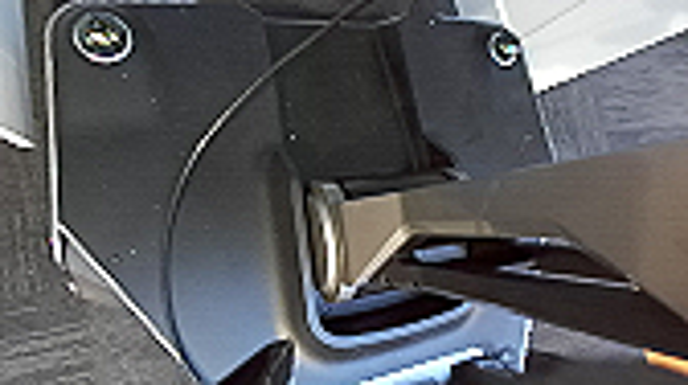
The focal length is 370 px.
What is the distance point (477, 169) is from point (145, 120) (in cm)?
42.1

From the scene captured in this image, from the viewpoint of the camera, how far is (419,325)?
415 millimetres

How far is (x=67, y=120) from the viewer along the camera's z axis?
36.0 centimetres

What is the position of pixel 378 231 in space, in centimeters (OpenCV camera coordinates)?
(3.0, 2.2, 28.2)

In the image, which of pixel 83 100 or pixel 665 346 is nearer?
pixel 665 346

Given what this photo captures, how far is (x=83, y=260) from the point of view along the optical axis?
0.346 metres

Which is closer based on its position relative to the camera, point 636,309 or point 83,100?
point 636,309

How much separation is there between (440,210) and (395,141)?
30.7 cm

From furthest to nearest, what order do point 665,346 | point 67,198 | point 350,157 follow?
point 350,157 > point 67,198 > point 665,346

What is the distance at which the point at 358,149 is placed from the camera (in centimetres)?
49.0

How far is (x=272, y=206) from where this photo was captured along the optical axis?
15.86 inches

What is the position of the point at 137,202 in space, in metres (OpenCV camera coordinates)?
(-0.202, 0.000, 0.365)

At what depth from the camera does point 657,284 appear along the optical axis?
0.389ft

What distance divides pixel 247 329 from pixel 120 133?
0.785 feet

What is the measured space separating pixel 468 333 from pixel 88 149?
474 millimetres

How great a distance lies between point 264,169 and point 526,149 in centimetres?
40.0

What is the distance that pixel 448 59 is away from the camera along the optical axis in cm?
54.3

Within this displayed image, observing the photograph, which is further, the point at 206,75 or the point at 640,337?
the point at 206,75

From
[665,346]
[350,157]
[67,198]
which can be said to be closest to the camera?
[665,346]

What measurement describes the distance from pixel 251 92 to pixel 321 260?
0.217 metres

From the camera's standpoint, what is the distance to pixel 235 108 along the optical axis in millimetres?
413

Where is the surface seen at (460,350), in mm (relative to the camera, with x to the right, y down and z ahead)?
(149, 181, 450)

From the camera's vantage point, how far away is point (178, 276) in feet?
1.194
